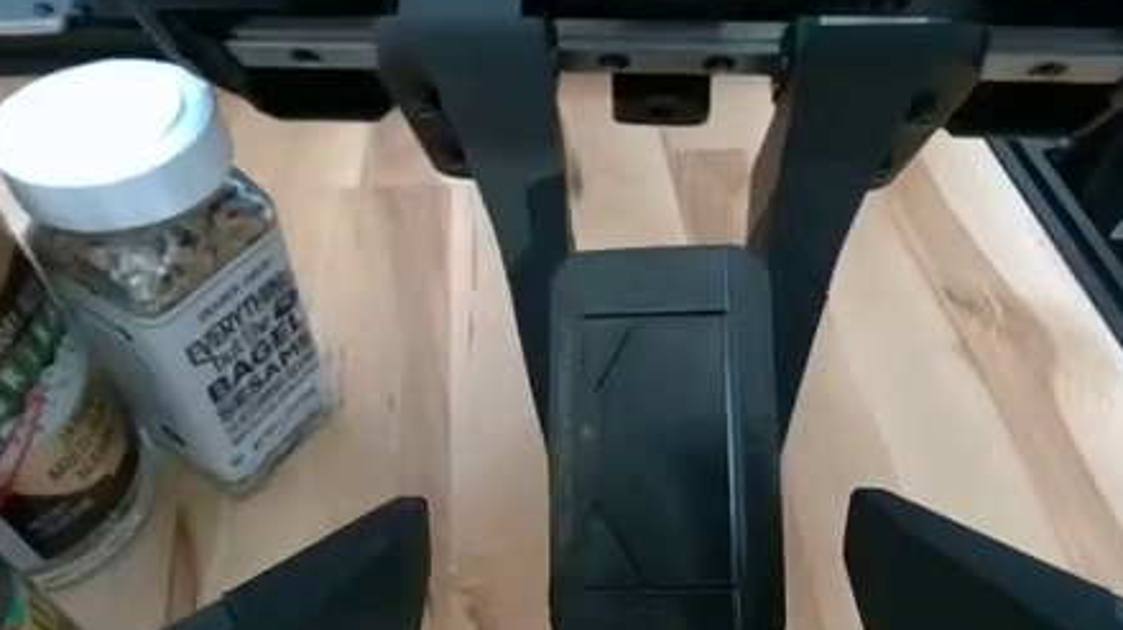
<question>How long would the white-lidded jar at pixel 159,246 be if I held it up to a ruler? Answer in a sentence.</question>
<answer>The real-world length of the white-lidded jar at pixel 159,246 comes to approximately 10.9 centimetres.</answer>
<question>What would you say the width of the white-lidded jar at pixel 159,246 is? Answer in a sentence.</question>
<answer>A grasp on the white-lidded jar at pixel 159,246 requires a jaw opening of about 5.1 centimetres.</answer>
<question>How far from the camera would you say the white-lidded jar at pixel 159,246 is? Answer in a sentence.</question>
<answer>From the viewpoint of this photo, the white-lidded jar at pixel 159,246 is 17.1 centimetres away.</answer>
